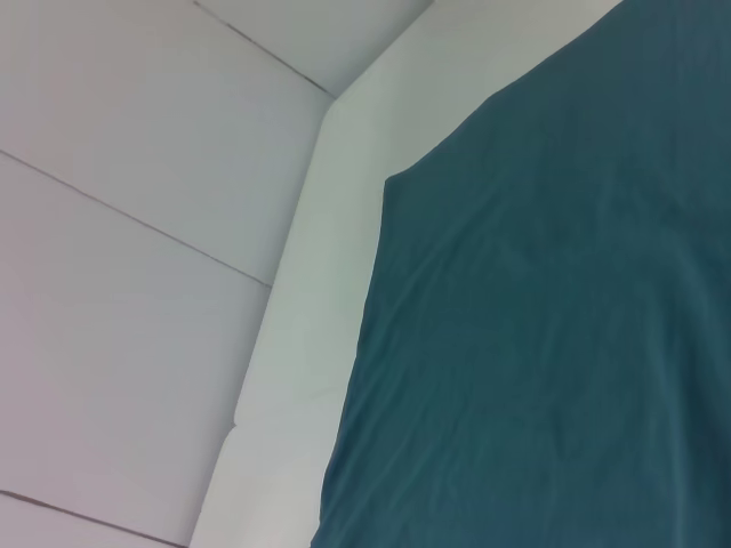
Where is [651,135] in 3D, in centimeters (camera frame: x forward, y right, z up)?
(48.2, 19.3, 9.8)

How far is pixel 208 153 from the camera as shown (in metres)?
1.041

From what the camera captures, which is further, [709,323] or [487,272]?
[487,272]

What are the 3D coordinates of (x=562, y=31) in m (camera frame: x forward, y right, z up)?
(0.650, 0.177, 0.229)

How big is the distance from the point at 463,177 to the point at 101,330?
1.650 feet

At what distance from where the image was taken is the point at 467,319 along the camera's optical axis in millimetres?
567

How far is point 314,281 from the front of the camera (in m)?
0.897

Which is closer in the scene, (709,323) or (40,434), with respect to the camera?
(709,323)

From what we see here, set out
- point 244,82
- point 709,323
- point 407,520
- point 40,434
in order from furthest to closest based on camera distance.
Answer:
1. point 244,82
2. point 40,434
3. point 407,520
4. point 709,323

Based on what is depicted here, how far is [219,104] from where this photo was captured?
1076mm

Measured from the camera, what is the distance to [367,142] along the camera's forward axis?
0.967m

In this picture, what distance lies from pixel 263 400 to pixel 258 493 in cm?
13.5

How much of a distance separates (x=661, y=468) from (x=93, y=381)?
69.9cm

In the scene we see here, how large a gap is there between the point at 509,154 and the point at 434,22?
15.92 inches

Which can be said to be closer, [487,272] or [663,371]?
[663,371]

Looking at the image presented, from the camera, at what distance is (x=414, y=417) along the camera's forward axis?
1.869ft

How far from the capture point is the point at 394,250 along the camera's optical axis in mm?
737

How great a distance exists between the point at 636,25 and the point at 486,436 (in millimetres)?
345

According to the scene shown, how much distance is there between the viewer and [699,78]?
46.8 centimetres

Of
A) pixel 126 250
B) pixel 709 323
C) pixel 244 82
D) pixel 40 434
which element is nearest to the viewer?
pixel 709 323

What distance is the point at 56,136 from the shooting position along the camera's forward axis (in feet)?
3.025

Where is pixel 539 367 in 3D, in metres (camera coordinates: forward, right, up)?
(0.471, 0.113, -0.062)

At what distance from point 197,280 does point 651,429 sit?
0.718 m
